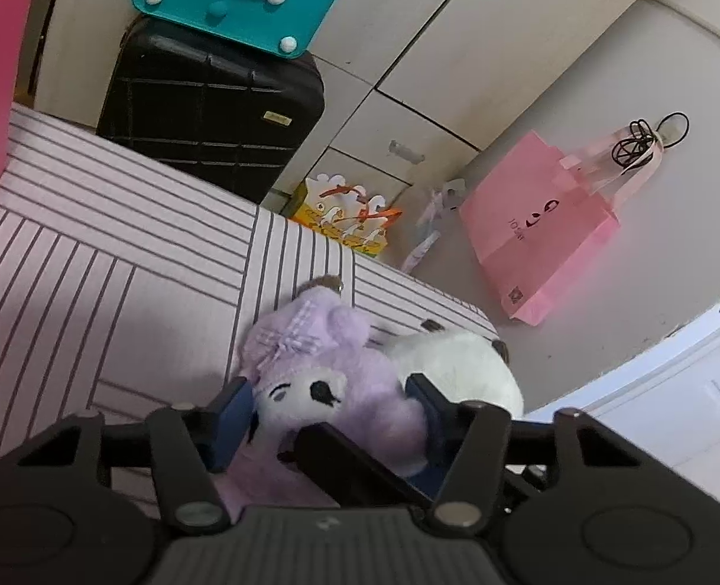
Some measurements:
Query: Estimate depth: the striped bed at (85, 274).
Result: Approx. 0.169 meters
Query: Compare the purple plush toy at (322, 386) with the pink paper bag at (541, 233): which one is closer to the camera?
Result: The purple plush toy
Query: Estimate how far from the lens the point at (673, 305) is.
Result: Approx. 0.566 meters
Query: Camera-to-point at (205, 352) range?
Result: Approx. 0.191 meters
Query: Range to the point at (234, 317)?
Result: Approx. 0.211 meters
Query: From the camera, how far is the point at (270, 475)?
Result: Approx. 0.149 meters
